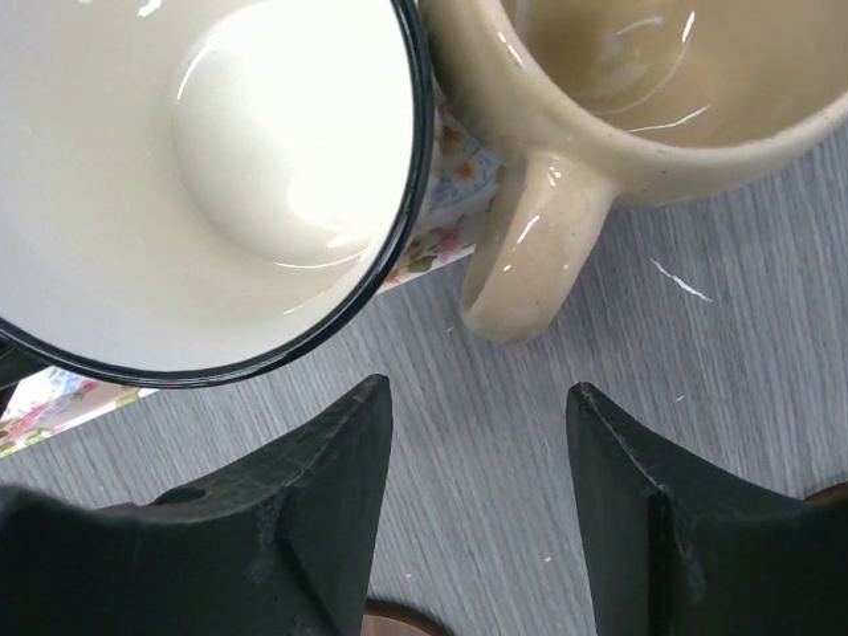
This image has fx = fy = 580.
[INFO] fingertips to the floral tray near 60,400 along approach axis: 24 mm.
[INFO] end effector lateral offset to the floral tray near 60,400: Left by 145 mm.
